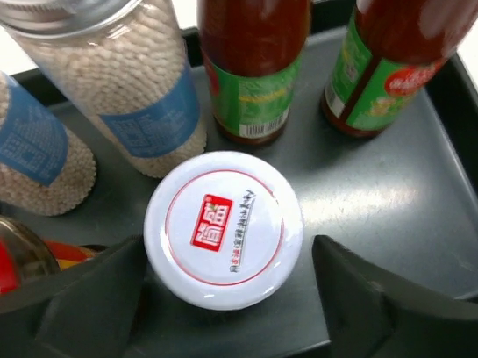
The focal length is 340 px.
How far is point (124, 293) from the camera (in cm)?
12.5
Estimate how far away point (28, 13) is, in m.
0.09
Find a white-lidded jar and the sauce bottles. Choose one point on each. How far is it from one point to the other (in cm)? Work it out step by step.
White-lidded jar: at (223, 230), depth ≈ 12.7 cm
Sauce bottles: at (254, 70), depth ≈ 15.5 cm
Gap across the image ≈ 7.2 cm
Depth gap = 15.5 - 12.7 = 2.8 cm
Distance = √(gap across the image² + depth gap²) = √(7.2² + 2.8²) = 7.7 cm
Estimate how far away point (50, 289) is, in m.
0.09
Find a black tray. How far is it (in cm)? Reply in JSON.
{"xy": [456, 210], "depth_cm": 22.7}
